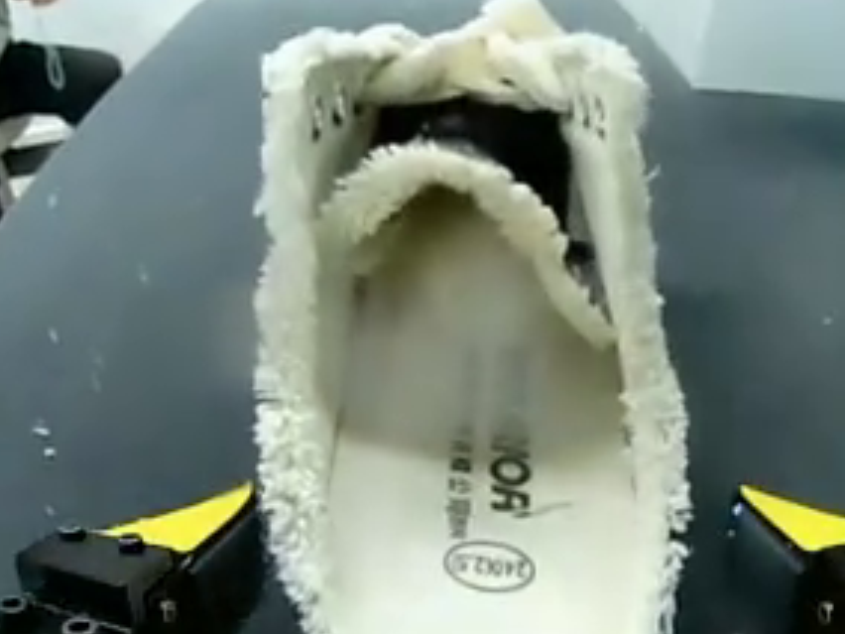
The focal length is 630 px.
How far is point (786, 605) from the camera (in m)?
0.075
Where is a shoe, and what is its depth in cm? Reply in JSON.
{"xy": [471, 406], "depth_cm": 14.6}
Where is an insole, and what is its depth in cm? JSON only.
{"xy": [483, 525], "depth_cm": 12.0}
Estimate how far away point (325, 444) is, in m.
0.118
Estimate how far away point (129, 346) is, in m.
0.190
